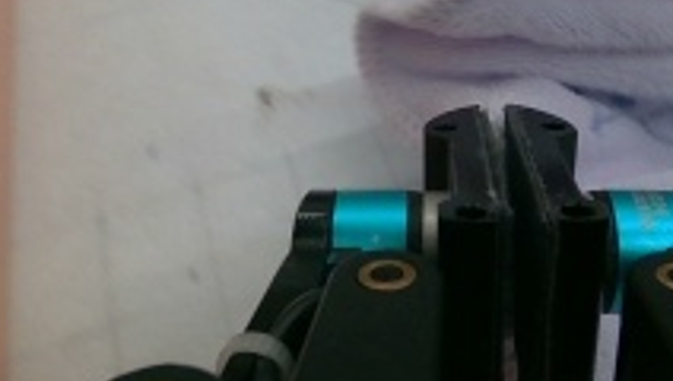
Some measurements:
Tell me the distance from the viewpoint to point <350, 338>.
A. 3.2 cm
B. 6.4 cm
B
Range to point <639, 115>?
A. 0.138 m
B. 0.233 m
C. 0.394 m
A
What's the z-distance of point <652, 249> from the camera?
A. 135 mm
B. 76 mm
B
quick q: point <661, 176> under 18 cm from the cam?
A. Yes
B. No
A
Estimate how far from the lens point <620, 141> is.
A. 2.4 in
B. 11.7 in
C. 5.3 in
C
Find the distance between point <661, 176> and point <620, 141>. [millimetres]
15 mm.
